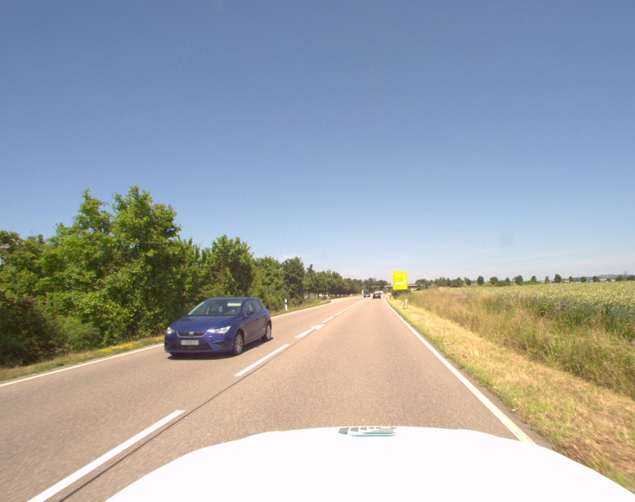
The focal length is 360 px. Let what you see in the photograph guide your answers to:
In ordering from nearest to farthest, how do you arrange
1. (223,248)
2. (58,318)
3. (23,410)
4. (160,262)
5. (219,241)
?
1. (23,410)
2. (58,318)
3. (160,262)
4. (223,248)
5. (219,241)

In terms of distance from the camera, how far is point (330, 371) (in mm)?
6732

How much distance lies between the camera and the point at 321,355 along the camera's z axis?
333 inches

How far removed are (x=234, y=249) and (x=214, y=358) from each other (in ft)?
50.8

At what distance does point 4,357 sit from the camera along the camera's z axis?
31.3 ft

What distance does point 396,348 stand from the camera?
9.05m

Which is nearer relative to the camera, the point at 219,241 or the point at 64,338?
the point at 64,338

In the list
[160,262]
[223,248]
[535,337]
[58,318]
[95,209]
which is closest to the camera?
[535,337]

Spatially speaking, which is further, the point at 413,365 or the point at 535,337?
the point at 535,337

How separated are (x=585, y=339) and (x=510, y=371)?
1768mm

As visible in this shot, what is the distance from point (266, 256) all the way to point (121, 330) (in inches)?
1811

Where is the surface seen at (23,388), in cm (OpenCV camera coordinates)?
(-486, 231, 647)

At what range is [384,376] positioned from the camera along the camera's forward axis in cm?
604

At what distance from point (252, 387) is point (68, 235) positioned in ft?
42.0

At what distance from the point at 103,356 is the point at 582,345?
1112 cm

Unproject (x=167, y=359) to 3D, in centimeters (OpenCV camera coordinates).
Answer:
(-346, 256, 871)

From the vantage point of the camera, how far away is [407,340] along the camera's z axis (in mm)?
10840

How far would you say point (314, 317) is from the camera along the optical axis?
73.0 feet

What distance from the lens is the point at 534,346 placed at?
8.10 meters

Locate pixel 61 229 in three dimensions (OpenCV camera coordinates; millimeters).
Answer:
(-9737, -720, 15460)

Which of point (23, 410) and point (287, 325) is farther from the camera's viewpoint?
point (287, 325)

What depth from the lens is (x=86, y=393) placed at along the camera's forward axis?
591cm

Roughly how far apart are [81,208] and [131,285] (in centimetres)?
327
